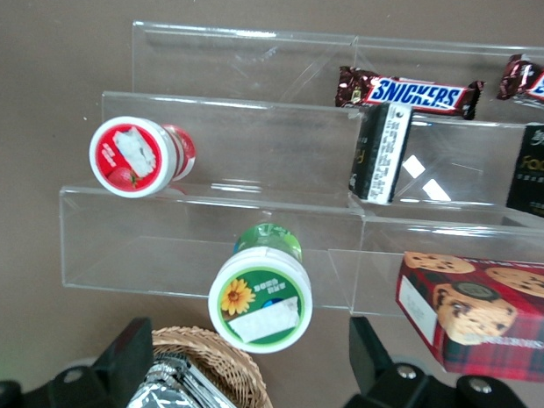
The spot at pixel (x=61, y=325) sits 17 inches from the camera.
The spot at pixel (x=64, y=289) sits 17 inches from the camera.
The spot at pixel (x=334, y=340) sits 17 inches from the camera.
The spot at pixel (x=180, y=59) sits 15 inches from the camera.
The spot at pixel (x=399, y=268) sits 10 inches from the camera.
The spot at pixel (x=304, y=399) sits 18 inches from the camera.
